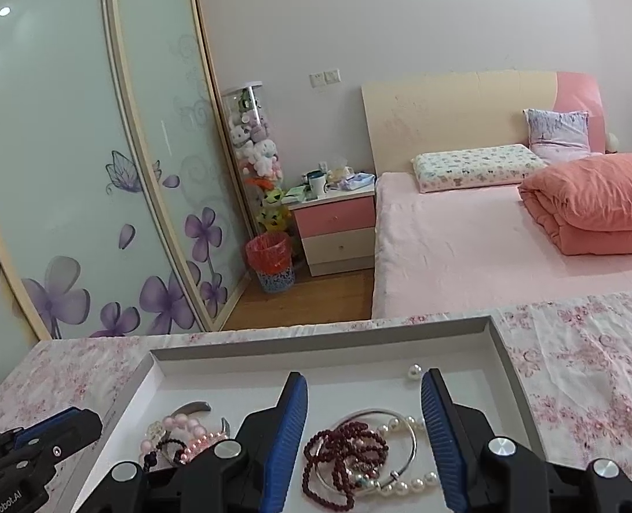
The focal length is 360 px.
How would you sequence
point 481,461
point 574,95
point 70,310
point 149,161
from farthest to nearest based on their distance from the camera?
1. point 574,95
2. point 149,161
3. point 70,310
4. point 481,461

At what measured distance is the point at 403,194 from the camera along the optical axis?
1.657 metres

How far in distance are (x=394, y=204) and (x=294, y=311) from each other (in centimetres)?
72.9

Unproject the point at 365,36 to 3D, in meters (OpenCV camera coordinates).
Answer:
(0.242, -1.293, 1.788)

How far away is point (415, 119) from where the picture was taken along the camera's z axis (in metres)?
1.876

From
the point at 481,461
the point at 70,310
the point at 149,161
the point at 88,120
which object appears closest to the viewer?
the point at 481,461

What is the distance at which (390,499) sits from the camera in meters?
0.172

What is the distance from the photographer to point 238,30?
6.180ft

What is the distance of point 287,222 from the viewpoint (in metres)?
2.111

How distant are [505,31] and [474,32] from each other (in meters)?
0.199

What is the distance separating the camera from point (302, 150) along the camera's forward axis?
2.153m

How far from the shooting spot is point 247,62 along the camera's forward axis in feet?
6.452

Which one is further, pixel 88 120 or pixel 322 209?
pixel 322 209

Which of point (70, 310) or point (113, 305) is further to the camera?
point (113, 305)

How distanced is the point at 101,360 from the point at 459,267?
2.994 ft

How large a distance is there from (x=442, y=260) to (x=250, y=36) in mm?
1813

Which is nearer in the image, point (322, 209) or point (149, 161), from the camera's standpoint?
point (149, 161)

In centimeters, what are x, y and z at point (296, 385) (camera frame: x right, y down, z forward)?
(-0.7, 4.1, 11.1)

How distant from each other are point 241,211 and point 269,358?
2.094m

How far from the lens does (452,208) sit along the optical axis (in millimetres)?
1371

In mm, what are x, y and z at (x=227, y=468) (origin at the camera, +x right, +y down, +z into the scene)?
(-22, 47, 69)

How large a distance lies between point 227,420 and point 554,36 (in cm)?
243.9

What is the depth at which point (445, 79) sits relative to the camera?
175.8 cm
